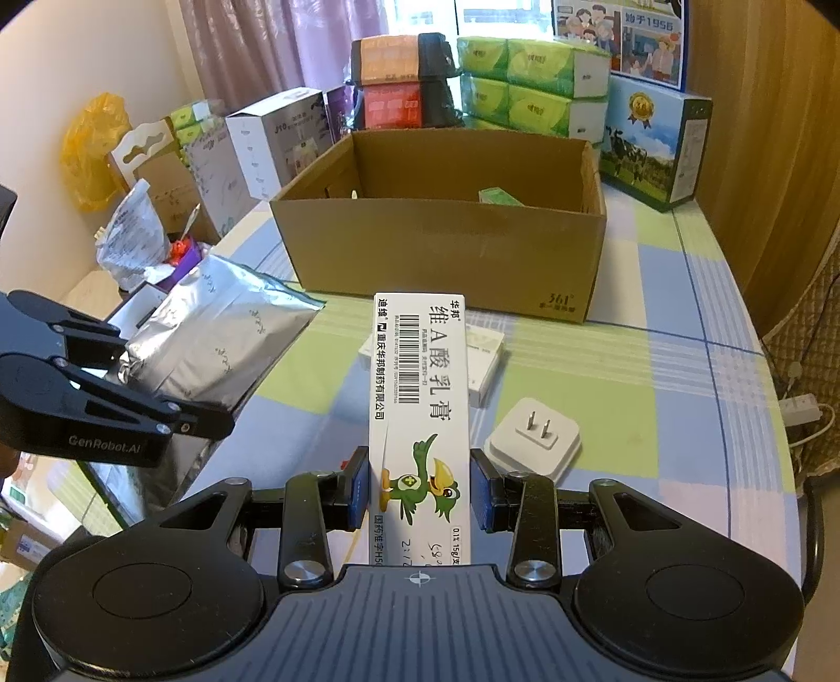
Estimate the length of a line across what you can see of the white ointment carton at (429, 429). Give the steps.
Actual size ≈ 3.4 cm
Opposite edges: (369, 428), (469, 430)
Apparent size = √((469 - 369)² + (430 - 428)²) = 100 px
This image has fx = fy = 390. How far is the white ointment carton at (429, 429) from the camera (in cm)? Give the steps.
Depth = focal length · actual size / apparent size = 390 · 3.4 / 100 = 13.3 cm
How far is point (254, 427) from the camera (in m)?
0.347
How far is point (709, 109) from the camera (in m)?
0.403
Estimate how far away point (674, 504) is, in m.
0.253
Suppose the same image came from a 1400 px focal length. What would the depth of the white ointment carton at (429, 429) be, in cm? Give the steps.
Depth = focal length · actual size / apparent size = 1400 · 3.4 / 100 = 47.6 cm
